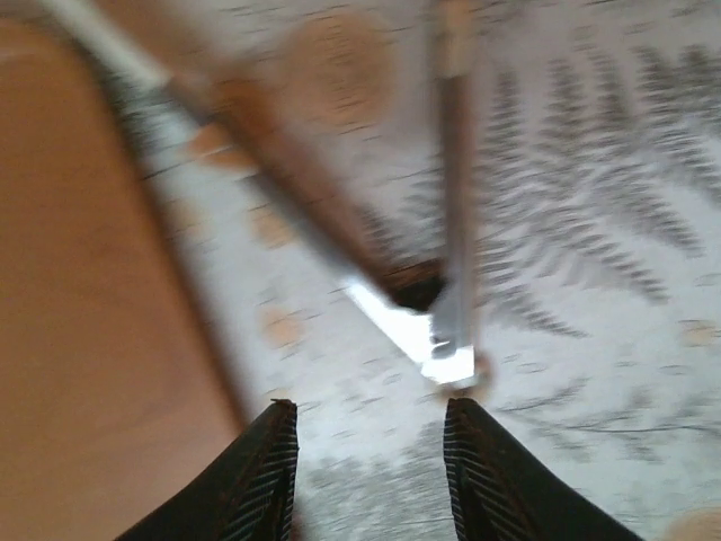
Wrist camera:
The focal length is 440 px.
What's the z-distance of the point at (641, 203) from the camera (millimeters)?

About 148 mm.

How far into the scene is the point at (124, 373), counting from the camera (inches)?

About 7.2 in.

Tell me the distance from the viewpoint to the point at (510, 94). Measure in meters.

About 0.144 m.

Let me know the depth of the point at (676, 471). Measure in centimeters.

About 17.1 cm.

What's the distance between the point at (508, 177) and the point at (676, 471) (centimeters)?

About 13.5 cm.

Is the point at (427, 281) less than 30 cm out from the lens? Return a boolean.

True

